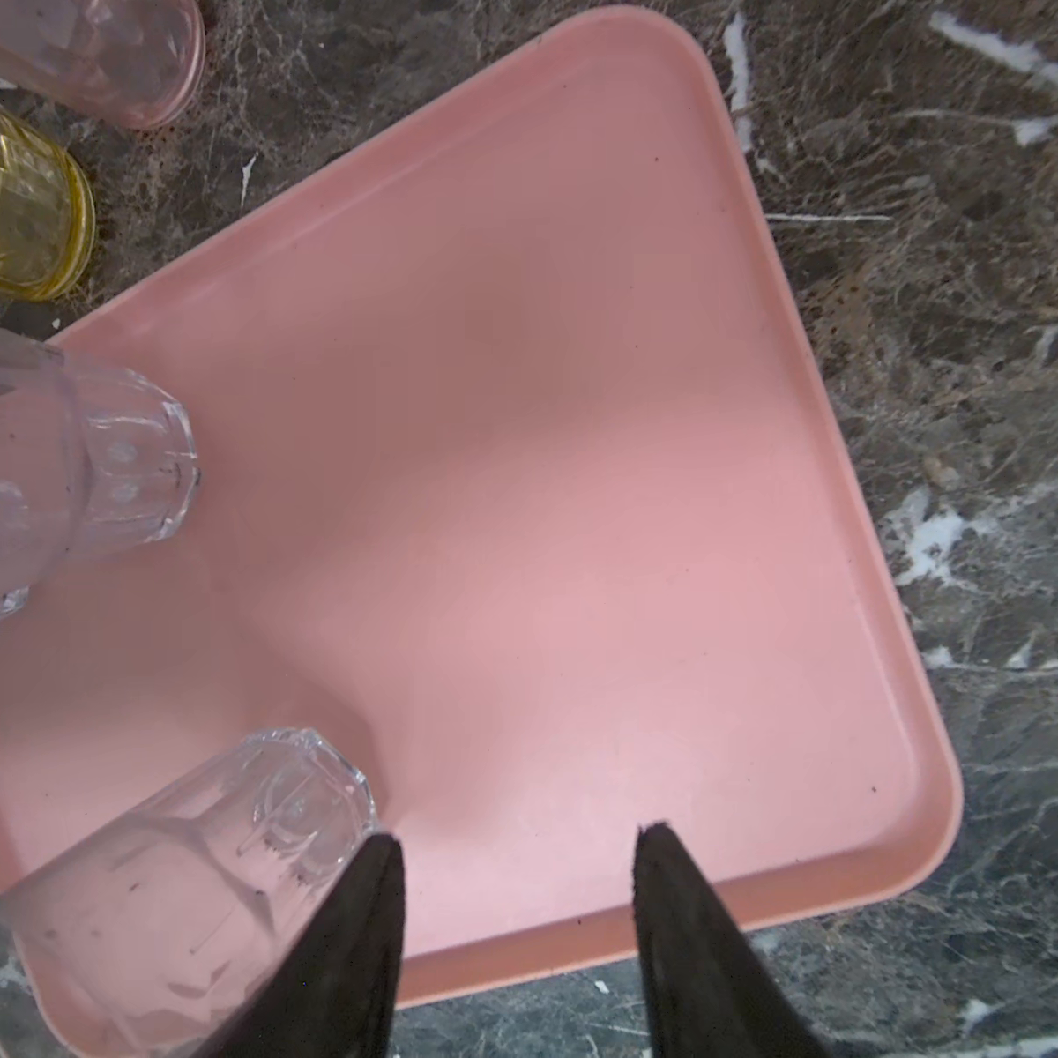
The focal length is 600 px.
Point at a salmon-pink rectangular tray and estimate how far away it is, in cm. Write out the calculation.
Position in the image: (524, 560)
Edges: (255, 212), (524, 978)
Span in pixels = √((524 − 255)² + (978 − 212)²) = 812 px
Real span ≈ 27.3 cm
Distance = focal length × real span ÷ span in pixels = 600 × 27.3 ÷ 812 = 20.2 cm
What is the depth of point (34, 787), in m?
0.265
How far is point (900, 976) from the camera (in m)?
0.198
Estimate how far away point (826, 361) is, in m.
0.185
